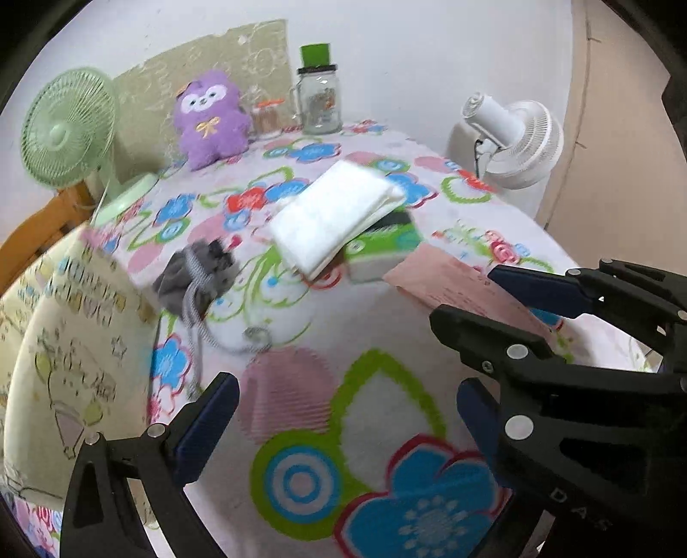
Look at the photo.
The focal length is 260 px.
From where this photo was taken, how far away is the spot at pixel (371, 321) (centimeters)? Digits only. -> 16.2
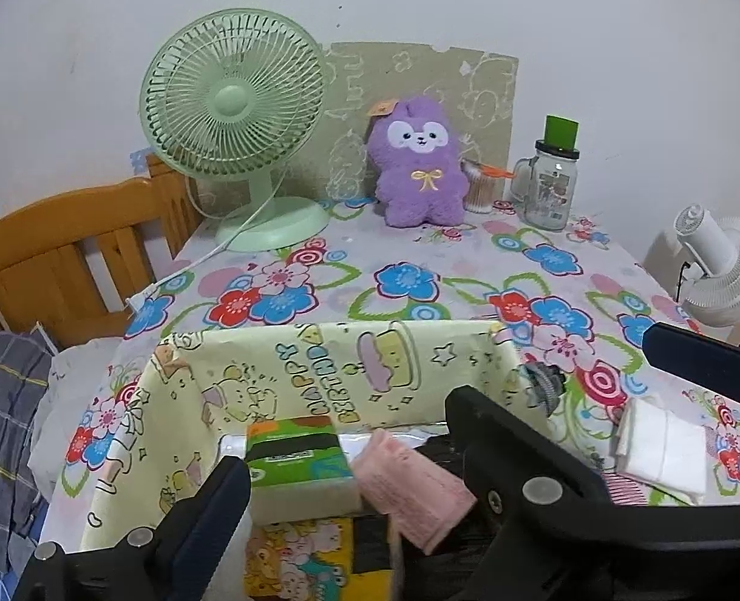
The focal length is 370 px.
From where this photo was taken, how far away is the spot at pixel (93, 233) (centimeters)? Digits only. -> 58.8
